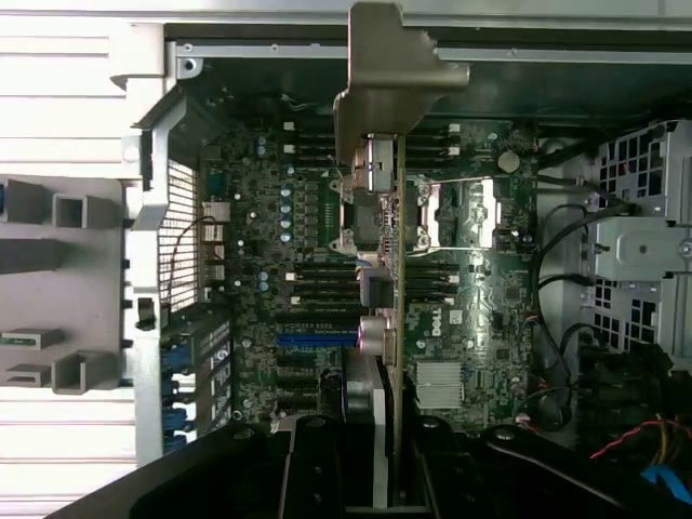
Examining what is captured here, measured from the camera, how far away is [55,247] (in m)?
0.409

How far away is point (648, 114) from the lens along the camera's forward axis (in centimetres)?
37.1

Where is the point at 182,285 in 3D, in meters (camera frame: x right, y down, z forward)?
(-0.126, 0.017, 0.328)

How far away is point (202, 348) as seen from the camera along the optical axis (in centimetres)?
31.5

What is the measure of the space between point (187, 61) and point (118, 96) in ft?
0.694

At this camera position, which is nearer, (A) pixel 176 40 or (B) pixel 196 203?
(A) pixel 176 40

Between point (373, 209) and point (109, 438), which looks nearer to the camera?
point (373, 209)

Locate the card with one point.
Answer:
(399,215)

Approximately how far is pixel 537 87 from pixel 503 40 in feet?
0.235

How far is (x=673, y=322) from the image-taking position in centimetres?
32.6

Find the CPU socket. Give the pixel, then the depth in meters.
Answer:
(461, 211), 0.396 meters

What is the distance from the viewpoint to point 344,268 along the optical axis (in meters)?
0.398

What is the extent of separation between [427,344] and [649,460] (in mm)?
194

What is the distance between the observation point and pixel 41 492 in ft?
1.398

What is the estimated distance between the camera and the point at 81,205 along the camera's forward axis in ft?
1.253

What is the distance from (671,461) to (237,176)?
430 mm

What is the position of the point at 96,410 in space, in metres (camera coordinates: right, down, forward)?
(-0.250, 0.147, 0.424)

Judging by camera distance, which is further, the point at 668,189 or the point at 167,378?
the point at 668,189

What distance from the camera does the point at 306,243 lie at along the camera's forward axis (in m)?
0.393
